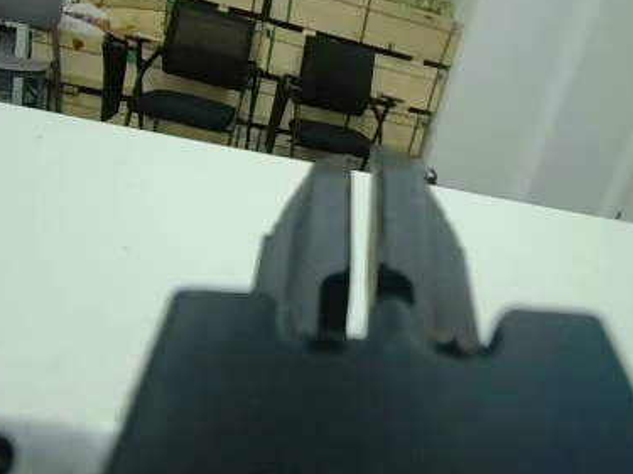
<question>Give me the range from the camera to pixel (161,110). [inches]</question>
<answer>89.7 inches, roughly.</answer>
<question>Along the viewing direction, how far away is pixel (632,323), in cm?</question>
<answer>Around 43.3 centimetres.</answer>
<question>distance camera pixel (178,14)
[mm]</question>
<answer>I'd estimate 2526 millimetres.</answer>
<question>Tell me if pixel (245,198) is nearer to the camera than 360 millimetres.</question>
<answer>No.</answer>
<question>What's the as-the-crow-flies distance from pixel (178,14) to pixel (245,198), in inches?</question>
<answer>93.6 inches</answer>
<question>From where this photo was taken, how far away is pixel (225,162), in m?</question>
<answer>Looks like 0.609 metres.</answer>
